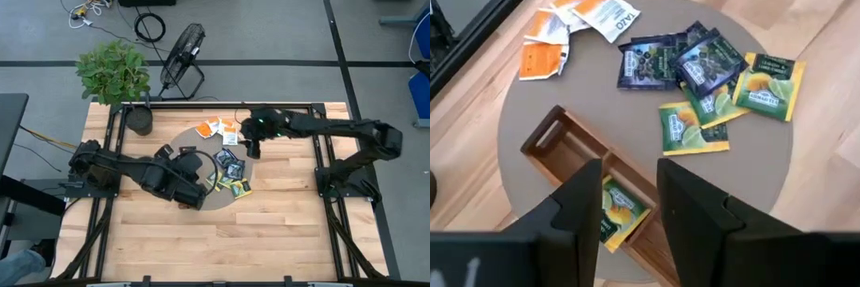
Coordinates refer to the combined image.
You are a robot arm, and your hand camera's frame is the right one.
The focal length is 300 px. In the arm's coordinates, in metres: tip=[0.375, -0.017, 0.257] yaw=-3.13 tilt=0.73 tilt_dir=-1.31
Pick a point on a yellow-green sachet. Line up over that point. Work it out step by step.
Yellow-green sachet: at (620, 212)
Going straight down, the gripper lands at: (661, 215)
Gap right in the picture ≈ -0.043 m
Gap up in the picture ≈ 0.001 m
Picture right, in the arm's axes = (cos(yaw), sin(yaw)) = (cos(-3.13), sin(-3.13)) = (-1.000, -0.012)
Picture up, in the arm's axes = (-sin(yaw), cos(yaw)) = (0.012, -1.000)
Move = gap right * picture right + gap up * picture up = -0.043 * (-1.000, -0.012) + 0.001 * (0.012, -1.000) = (0.043, 0.000) m
Goal = tip + move = (0.375, -0.017) + (0.043, 0.000) = (0.418, -0.017) m
Distance to move = sqrt(0.043^2 + 0.000^2) = 0.043 m
Lined up to begin with (within 0.02 m)? 0.043 >= 0.02, so no
